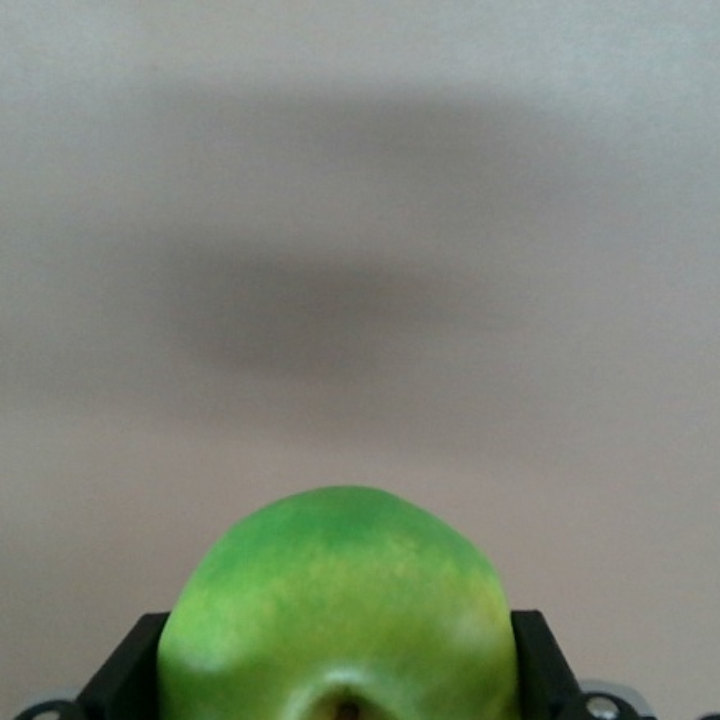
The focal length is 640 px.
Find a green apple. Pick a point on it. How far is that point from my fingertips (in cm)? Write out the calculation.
Where the fingertips would meet: pixel (343, 628), depth ≈ 16.4 cm
Green apple: pixel (339, 650), depth ≈ 11.9 cm
Forward = object depth − fingertip depth = 11.9 − 16.4 = -4.5 cm
Right of the fingertips ≈ 0.2 cm
Down from the fingertips ≈ -1.2 cm
Total distance = √(forward² + right² + down²) = √((-4.5)² + 0.2² + (-1.2)²) = 4.7 cm
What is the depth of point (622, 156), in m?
0.40
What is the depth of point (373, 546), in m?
0.13
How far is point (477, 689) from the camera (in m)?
0.12
